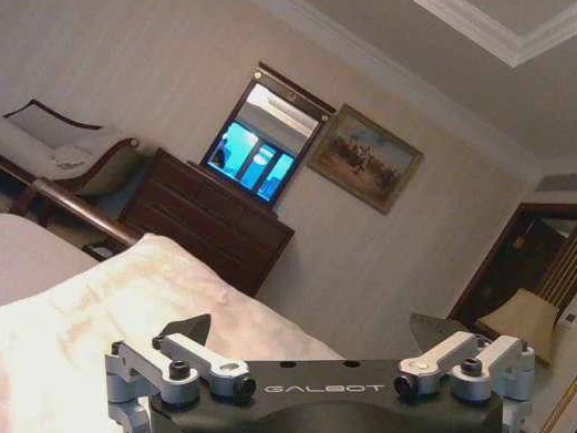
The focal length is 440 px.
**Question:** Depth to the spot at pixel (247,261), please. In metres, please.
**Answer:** 3.199 metres

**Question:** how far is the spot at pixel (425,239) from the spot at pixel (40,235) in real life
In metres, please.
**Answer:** 3.046 metres

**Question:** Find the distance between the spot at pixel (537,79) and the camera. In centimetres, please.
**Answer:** 274.9 centimetres

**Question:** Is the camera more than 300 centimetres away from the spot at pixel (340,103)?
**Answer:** Yes

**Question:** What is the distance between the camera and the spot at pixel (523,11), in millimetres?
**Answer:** 2450 millimetres

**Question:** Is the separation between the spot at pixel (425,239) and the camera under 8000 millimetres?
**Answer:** Yes

